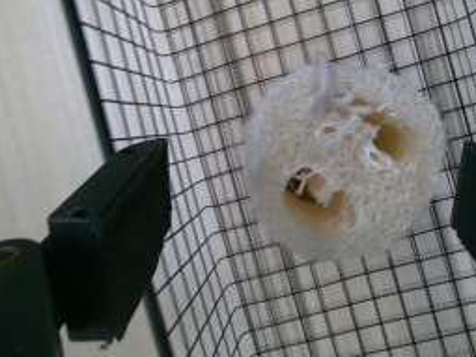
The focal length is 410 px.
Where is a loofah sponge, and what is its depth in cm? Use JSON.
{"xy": [346, 135], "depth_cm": 11.6}
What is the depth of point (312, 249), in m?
0.120
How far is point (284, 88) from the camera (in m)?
0.112
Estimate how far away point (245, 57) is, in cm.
20.2
